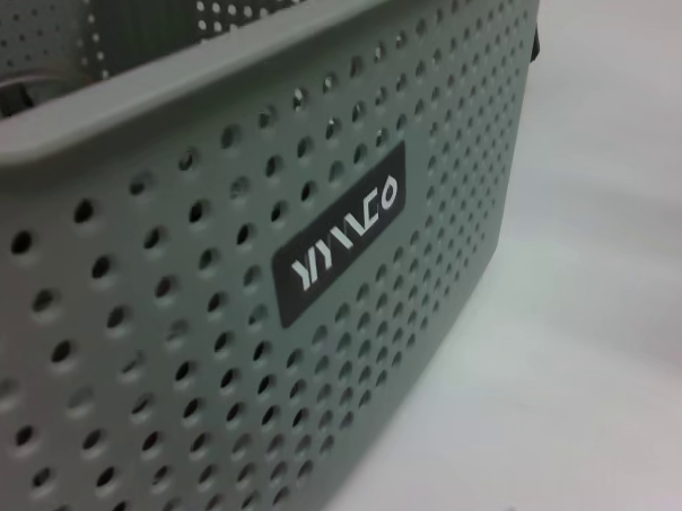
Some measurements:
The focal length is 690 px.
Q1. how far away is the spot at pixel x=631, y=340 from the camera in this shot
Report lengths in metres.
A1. About 0.286 m.

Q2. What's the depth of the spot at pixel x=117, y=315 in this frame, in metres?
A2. Depth: 0.113 m.

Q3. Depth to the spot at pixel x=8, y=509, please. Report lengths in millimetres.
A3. 107 mm, roughly.

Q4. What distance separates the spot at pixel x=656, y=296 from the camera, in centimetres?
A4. 30.8 cm, roughly.

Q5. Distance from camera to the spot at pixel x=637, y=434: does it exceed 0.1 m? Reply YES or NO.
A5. YES

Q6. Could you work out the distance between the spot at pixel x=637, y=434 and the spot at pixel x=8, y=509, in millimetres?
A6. The distance is about 210 mm.

